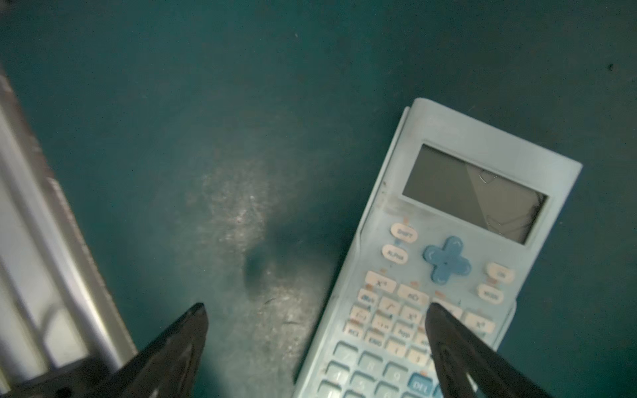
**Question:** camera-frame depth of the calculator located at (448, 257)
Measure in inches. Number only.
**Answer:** 4.0

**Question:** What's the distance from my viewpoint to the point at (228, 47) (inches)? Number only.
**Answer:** 4.3

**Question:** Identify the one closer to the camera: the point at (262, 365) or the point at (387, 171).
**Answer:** point at (387, 171)

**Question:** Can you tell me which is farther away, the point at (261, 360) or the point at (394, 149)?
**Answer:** point at (261, 360)

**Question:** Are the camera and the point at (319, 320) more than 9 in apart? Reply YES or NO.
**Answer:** NO

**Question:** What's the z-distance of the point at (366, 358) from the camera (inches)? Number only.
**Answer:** 4.3

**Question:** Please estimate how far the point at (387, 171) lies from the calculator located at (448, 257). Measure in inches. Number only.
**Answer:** 1.8

